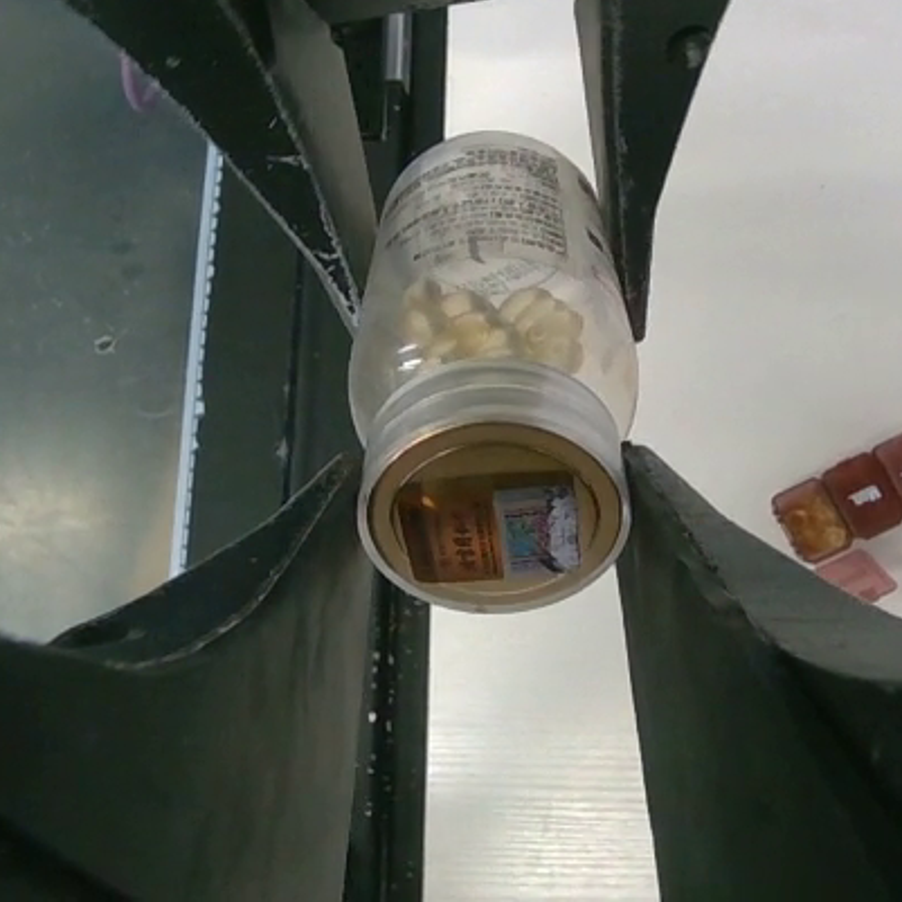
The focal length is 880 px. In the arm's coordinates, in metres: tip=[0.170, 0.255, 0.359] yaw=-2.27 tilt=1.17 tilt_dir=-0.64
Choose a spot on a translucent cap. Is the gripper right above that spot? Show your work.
Translucent cap: at (493, 509)
Where the gripper would land: (495, 467)
Offset right in the image ~ 0.003 m
Offset up in the image ~ -0.009 m
Image right, in the arm's axes = (cos(yaw), sin(yaw)) = (cos(-2.27), sin(-2.27)) = (-0.644, -0.765)
Image up, in the arm's axes = (-sin(yaw), cos(yaw)) = (0.765, -0.644)
Move = offset right * image right + offset up * image up = 0.003 * (-0.644, -0.765) + (-0.009) * (0.765, -0.644) = (-0.009, 0.004) m
New position = tip + move = (0.170, 0.255) + (-0.009, 0.004) = (0.161, 0.259) m
Distance to move = sqrt((-0.009)**2 + 0.004**2) = 0.010 m
Lined up (within 0.02 m)? 0.010 < 0.02, so yes
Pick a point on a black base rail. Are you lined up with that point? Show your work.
Black base rail: at (282, 385)
Where the gripper would land: (495, 467)
Offset right in the image ~ -0.181 m
Offset up in the image ~ 0.108 m
Image right, in the arm's axes = (cos(yaw), sin(yaw)) = (cos(-2.27), sin(-2.27)) = (-0.644, -0.765)
Image up, in the arm's axes = (-sin(yaw), cos(yaw)) = (0.765, -0.644)
Move = offset right * image right + offset up * image up = -0.181 * (-0.644, -0.765) + 0.108 * (0.765, -0.644) = (0.199, 0.069) m
New position = tip + move = (0.170, 0.255) + (0.199, 0.069) = (0.369, 0.324) m
Distance to move = sqrt(0.199**2 + 0.069**2) = 0.211 m
Lined up (within 0.02 m)? 0.211 >= 0.02, so no
